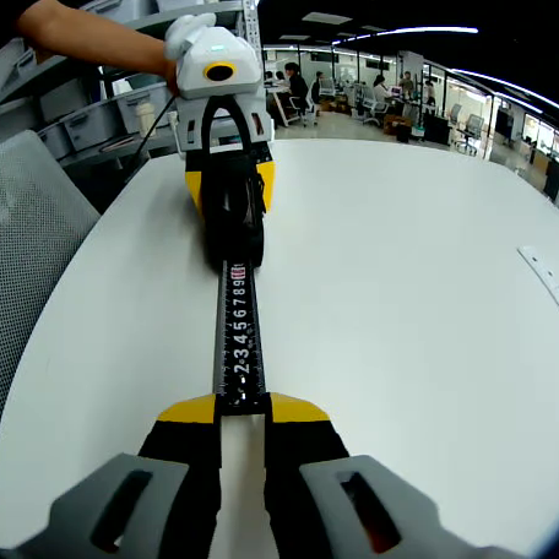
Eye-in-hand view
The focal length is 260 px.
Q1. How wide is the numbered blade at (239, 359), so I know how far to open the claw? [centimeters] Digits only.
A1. 2.5

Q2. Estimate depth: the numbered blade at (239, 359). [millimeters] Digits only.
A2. 140

